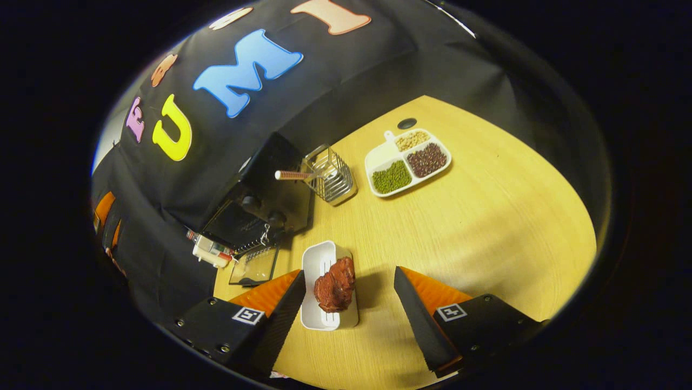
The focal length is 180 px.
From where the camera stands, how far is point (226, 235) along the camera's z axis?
0.388 m

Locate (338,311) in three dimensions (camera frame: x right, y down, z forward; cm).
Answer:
(-0.9, 13.3, 14.4)

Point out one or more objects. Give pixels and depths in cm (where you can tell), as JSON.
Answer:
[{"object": "bottle", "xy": [208, 251], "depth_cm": 43.4}, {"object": "wire utensil basket", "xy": [330, 176]}, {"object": "white tray", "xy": [315, 265], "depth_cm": 25.2}, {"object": "wooden table", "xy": [486, 217], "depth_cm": 15.7}]

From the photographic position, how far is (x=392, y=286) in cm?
18.3

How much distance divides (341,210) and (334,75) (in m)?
0.441

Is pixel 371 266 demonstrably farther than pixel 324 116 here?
No

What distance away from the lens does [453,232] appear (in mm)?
177

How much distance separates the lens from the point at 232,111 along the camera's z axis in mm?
427

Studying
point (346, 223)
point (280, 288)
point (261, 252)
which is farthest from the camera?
point (261, 252)

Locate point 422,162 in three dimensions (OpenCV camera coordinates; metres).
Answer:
(0.123, -0.067, 0.258)

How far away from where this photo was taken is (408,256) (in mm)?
197

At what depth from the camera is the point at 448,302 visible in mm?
73

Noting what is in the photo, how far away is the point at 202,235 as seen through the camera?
1.122 feet

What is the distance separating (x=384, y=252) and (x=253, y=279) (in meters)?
0.333

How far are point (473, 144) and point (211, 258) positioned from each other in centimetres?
87.1

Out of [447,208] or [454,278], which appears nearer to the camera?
[454,278]

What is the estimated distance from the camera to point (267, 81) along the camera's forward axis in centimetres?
37.8

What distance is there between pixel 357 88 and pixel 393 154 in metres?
0.304
